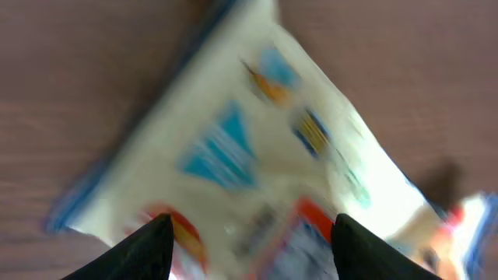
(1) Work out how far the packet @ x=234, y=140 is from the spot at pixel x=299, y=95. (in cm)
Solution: about 4 cm
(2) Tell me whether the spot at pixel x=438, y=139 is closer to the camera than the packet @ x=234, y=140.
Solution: no
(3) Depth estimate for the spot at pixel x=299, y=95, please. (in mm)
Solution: about 135 mm
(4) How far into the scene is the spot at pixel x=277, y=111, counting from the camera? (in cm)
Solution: about 13 cm
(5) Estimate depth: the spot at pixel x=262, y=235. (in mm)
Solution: about 130 mm
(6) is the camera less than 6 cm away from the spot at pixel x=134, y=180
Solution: no
